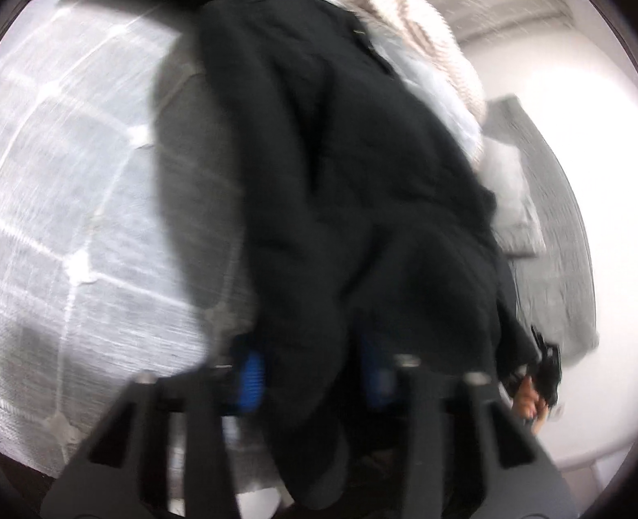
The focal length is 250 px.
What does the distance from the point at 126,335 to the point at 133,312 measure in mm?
10

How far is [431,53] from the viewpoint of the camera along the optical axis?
57.8 centimetres

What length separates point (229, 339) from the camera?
4.31 inches

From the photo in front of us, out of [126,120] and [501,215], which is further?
[501,215]

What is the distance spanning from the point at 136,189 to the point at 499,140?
1793 mm

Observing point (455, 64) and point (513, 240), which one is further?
point (513, 240)

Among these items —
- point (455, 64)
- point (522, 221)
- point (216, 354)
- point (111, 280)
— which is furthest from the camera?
point (522, 221)

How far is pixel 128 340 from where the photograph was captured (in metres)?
0.075

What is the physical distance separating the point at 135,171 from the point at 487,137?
66.83 inches

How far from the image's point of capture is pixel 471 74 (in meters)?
0.689

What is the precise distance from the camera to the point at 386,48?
0.544 metres

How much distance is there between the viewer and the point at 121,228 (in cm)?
8.1

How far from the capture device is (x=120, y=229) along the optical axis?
0.081m

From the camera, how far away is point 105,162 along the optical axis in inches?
2.93

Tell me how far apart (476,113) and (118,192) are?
1.221 m

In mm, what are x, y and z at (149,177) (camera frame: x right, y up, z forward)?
(-79, 38, 94)

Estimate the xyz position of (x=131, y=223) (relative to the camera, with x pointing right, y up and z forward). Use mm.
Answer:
(-81, 15, 85)
